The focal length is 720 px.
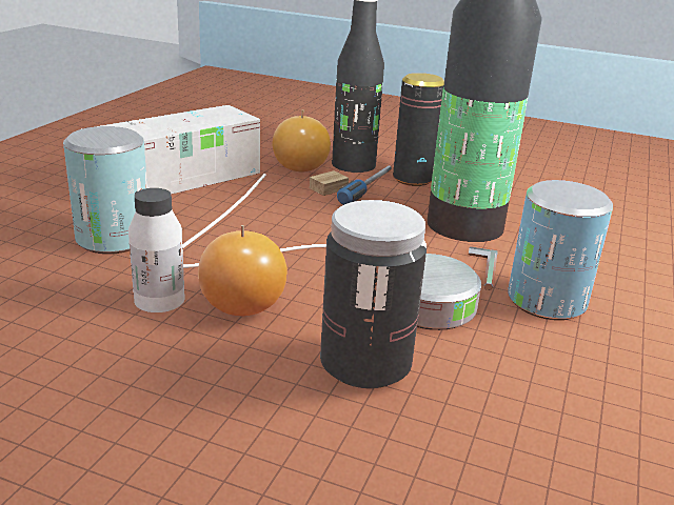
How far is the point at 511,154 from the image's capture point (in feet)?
2.478

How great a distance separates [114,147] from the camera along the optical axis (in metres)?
0.674

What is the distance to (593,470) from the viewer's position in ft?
1.598

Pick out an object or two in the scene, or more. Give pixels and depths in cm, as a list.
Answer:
- screwdriver (357, 187): 86.1 cm
- hex key (490, 264): 72.8 cm
- block (328, 182): 87.9 cm
- can (104, 185): 68.3 cm

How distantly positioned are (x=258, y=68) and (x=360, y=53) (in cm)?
54.3

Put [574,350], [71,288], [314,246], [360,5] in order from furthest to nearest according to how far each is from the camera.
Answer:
[360,5] → [314,246] → [71,288] → [574,350]

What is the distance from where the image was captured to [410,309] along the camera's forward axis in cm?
52.6

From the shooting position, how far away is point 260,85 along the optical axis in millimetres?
1319

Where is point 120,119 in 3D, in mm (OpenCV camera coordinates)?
(-328, -202, 1100)

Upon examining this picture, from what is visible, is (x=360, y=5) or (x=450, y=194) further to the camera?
(x=360, y=5)

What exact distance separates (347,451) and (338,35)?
3.183 feet

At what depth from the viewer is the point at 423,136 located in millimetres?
891

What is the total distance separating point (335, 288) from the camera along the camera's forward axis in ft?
1.709

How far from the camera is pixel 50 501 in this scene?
43.9 cm

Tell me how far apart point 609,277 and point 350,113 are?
379 millimetres

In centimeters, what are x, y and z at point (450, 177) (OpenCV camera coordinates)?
(12.0, -8.0, 76.8)

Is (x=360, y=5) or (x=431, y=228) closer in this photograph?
(x=431, y=228)

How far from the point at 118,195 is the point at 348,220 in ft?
0.925
